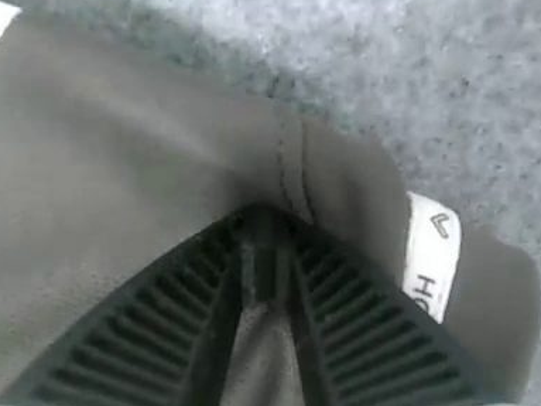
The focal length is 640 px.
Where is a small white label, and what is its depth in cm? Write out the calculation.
Pixel: (427, 255)
Edge pixels: (405, 255), (458, 258)
Size in pixels = √((458 − 405)² + (258 − 255)²) = 53 px
Physical size ≈ 1.1 cm
Depth = focal length × physical size ÷ size in pixels = 640 × 1.1 ÷ 53 = 13.3 cm
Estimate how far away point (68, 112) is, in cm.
11.7
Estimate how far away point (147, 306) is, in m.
0.098
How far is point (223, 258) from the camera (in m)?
0.114
